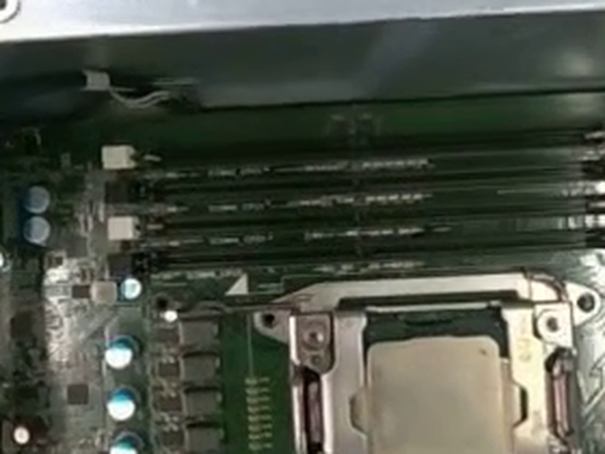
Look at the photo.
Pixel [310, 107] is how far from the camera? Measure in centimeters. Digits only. 24.9
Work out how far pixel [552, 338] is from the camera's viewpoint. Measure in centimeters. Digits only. 25.7
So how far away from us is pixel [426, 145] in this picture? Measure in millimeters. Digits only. 259
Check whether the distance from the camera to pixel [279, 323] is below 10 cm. no
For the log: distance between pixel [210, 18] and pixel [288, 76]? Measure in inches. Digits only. 4.9
